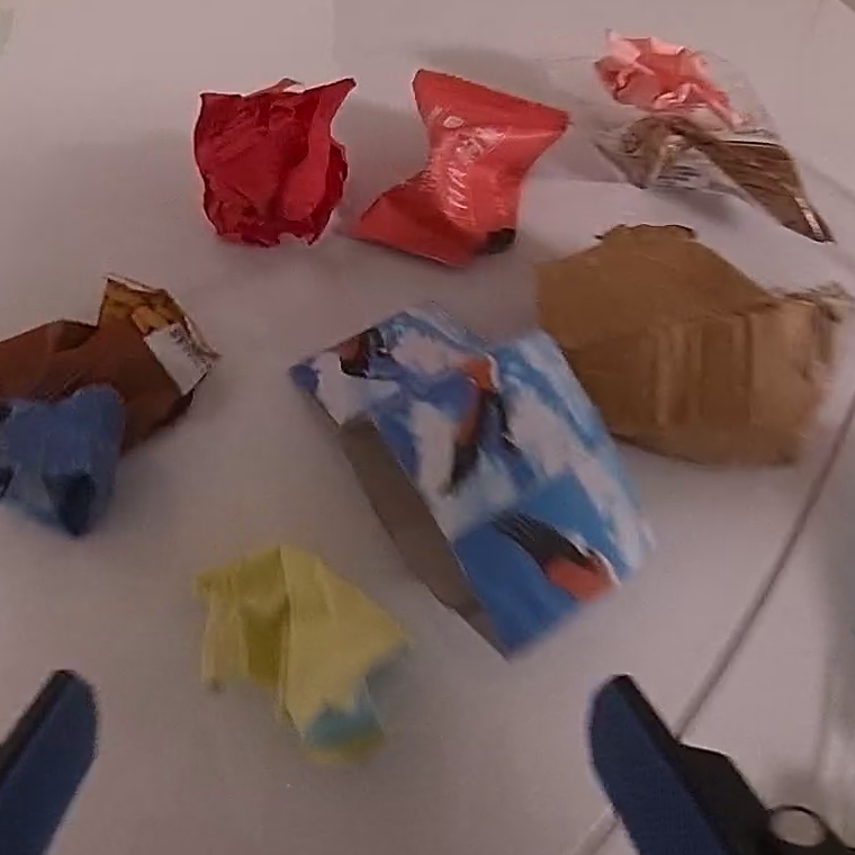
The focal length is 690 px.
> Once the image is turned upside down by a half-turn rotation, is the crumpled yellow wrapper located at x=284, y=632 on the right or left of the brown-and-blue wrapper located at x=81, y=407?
Left.
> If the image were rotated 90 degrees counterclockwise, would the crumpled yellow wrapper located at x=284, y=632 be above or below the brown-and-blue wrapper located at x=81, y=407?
Above.
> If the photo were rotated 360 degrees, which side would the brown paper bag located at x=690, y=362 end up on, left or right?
Right.
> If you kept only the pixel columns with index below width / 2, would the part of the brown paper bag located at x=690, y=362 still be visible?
No.
